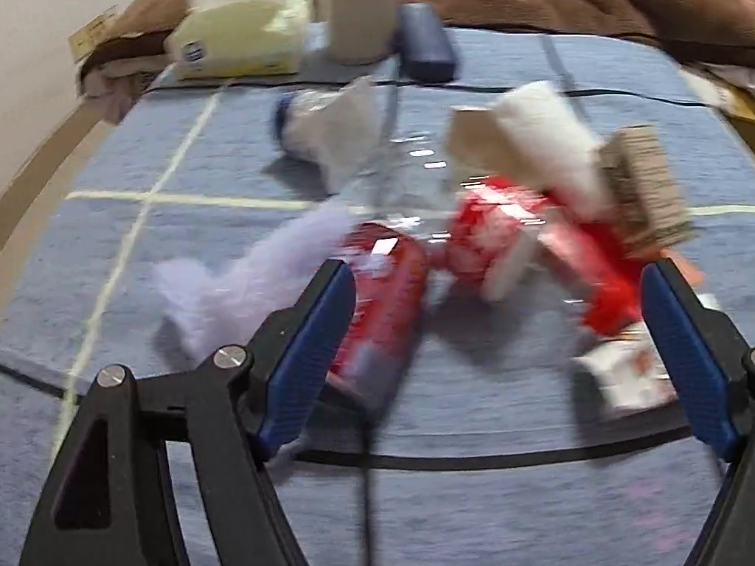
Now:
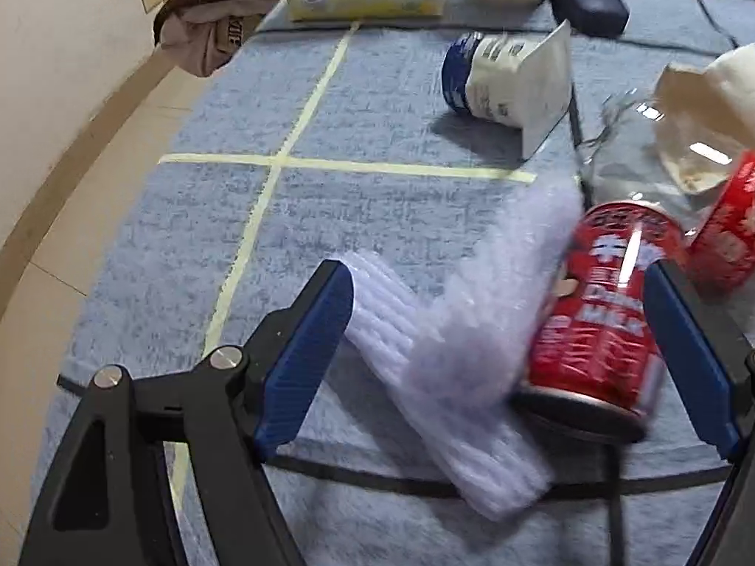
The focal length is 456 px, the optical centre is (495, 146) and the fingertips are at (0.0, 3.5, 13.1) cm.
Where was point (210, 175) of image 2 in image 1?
[100, 208]
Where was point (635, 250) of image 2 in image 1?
[372, 261]
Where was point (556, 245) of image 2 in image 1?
[318, 259]
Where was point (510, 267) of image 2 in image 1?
[262, 274]
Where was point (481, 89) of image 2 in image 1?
[293, 135]
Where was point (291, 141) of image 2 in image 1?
[161, 181]
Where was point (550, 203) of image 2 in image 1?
[316, 225]
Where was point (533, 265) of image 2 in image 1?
[287, 274]
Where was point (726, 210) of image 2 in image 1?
[461, 228]
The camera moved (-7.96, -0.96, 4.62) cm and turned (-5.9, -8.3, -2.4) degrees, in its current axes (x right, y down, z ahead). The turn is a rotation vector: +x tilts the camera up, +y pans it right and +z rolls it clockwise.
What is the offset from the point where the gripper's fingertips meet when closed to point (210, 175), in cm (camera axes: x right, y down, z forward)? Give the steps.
In image 1: (100, 208)
Lens distortion: too large to triangulate
Depth: about 22.1 cm
Right of the camera: about -16.1 cm
Down from the camera: about 1.6 cm
From the fingertips = (right, down, depth) - fingertips = (-16.1, 1.6, 22.1) - (0.0, 3.5, 13.1) = (-16.1, -1.9, 9.0) cm
If I closed now, would that point be between the fingertips? no
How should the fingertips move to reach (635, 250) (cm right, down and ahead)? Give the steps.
In image 1: (372, 261)
Lens distortion: too large to triangulate
Depth: about 15.2 cm
Right of the camera: about 4.9 cm
Down from the camera: about 3.6 cm
From the fingertips = (right, down, depth) - fingertips = (4.9, 3.6, 15.2) - (0.0, 3.5, 13.1) = (4.9, 0.1, 2.1) cm
If I closed now, would that point be between the fingertips? no
